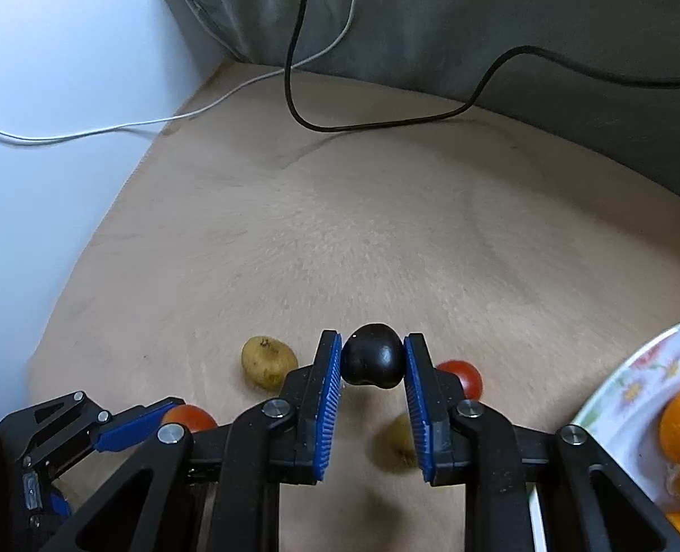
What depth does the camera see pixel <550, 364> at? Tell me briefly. It's roughly 13.1 centimetres from the lens.
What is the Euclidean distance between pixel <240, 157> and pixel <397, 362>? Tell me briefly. 20.6 centimetres or so.
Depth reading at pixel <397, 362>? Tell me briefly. About 11.3 centimetres.
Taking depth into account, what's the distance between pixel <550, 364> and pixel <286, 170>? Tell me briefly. approx 19.8 centimetres
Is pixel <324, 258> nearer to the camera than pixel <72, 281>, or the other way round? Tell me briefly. Pixel <324, 258>, I think.
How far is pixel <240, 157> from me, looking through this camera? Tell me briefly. It's 25.0 centimetres away.
